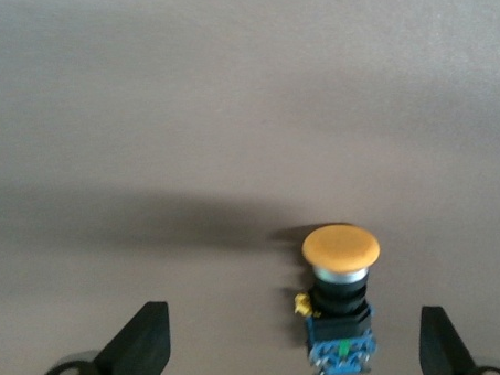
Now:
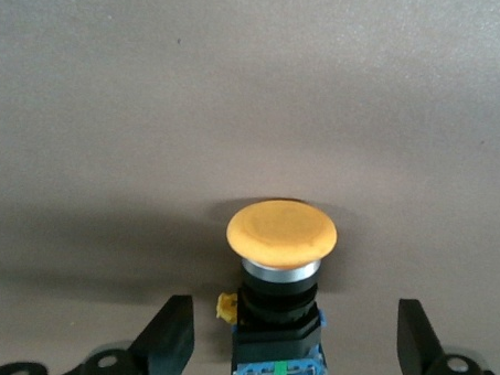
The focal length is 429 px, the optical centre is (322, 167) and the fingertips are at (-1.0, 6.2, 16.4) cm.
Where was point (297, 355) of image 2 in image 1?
[355, 335]
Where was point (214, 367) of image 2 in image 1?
[295, 350]
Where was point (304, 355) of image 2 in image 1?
[360, 335]
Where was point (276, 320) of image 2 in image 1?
[341, 310]
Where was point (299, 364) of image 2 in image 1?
[357, 342]
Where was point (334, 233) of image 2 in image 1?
[378, 247]
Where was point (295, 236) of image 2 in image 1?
[350, 250]
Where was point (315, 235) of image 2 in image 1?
[365, 249]
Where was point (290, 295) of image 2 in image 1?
[348, 292]
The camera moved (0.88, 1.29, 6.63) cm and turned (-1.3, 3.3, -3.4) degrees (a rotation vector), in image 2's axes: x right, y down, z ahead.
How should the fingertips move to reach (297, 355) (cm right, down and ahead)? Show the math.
Match in image 1: (355, 335)
Lens distortion: small
With the camera's turn undone = (355, 335) rotated by (1.3, -3.3, 3.4) degrees = (320, 324)
Shift in y = 324 - 355 = -31 px
Pixels from centre = 324 - 167 = 157 px
Depth = (focal length · move down - pixels from centre · move ahead) / shift = (429 · 1.29 - 157 · 6.63) / (-31) = (553.41 - 1040.91) / (-31) = -487.5 / (-31) = 15.7 cm
Right of the camera = (x - centre x) · depth / focal length = (297 - 322) · 15.7 / 429 = -0.9 cm
Down from the camera = (y - centre y) · depth / focal length = (355 - 167) · 15.7 / 429 = 6.9 cm
From the fingertips = (right, down, depth) - fingertips = (-0.9, 6.9, 15.7) - (-1.0, 6.2, 16.4) = (0.1, 0.7, -0.7) cm
Between the fingers? yes
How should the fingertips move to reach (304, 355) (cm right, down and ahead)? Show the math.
Match in image 1: (360, 335)
Lens distortion: small
With the camera's turn undone = (360, 335) rotated by (1.3, -3.3, 3.4) degrees = (325, 325)
Shift in y = 325 - 355 = -30 px
Pixels from centre = 325 - 167 = 158 px
Depth = (focal length · move down - pixels from centre · move ahead) / shift = (429 · 1.29 - 158 · 6.63) / (-30) = (553.41 - 1047.54) / (-30) = -494.13 / (-30) = 16.5 cm
Right of the camera = (x - centre x) · depth / focal length = (304 - 322) · 16.5 / 429 = -0.7 cm
Down from the camera = (y - centre y) · depth / focal length = (355 - 167) · 16.5 / 429 = 7.2 cm
From the fingertips = (right, down, depth) - fingertips = (-0.7, 7.2, 16.5) - (-1.0, 6.2, 16.4) = (0.3, 1.0, 0.1) cm
Between the fingers? maybe
